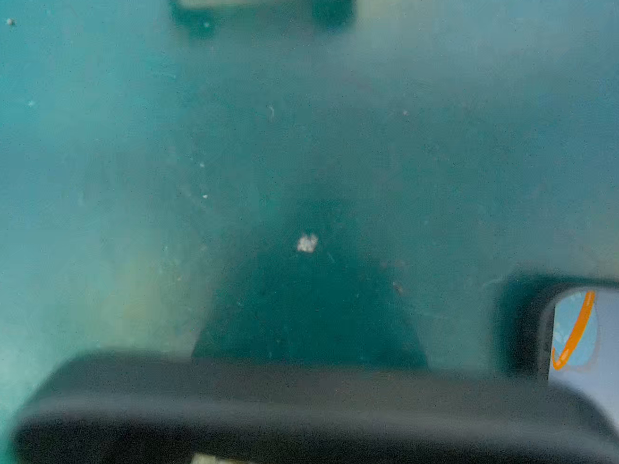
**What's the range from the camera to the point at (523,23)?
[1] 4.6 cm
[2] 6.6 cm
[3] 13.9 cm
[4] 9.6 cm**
[4]

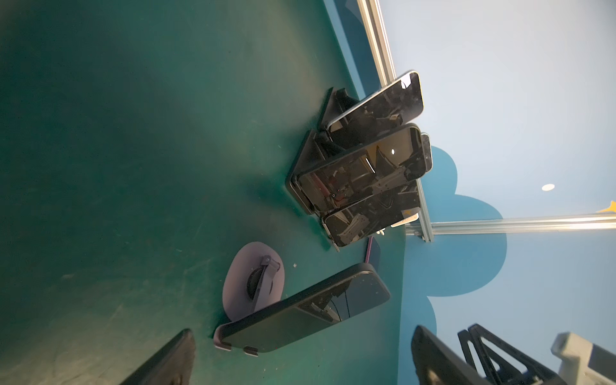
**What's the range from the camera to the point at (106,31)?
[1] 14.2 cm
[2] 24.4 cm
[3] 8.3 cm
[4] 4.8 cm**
[1]

